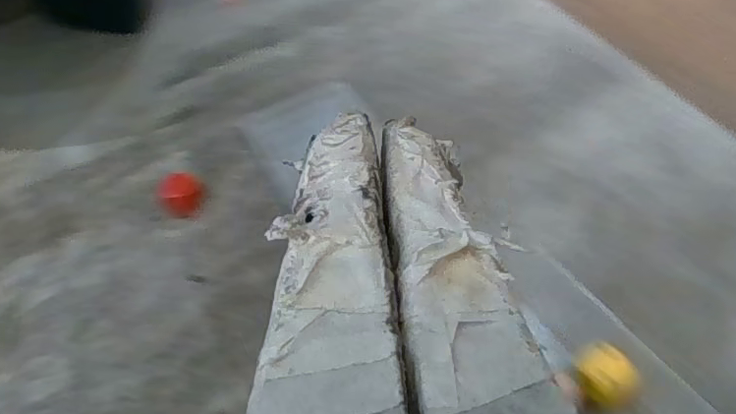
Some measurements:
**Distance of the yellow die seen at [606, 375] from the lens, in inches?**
27.4 in

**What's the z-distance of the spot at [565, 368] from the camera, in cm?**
75.0 cm

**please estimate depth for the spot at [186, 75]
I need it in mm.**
1110 mm

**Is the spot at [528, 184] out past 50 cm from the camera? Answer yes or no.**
yes

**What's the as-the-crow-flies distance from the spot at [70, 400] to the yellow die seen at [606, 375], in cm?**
61.7 cm

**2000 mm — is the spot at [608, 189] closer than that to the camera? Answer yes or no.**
yes

